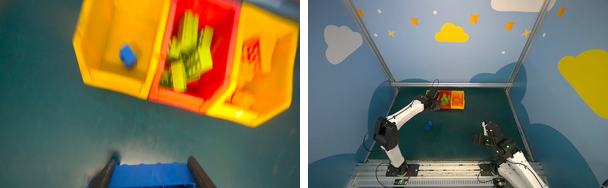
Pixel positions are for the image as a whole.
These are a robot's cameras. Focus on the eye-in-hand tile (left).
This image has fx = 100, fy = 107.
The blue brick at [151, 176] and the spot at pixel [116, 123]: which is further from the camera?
spot at pixel [116, 123]

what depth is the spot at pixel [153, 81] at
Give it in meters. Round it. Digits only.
0.17

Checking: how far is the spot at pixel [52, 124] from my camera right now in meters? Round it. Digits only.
0.21

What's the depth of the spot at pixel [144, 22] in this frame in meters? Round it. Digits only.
0.24

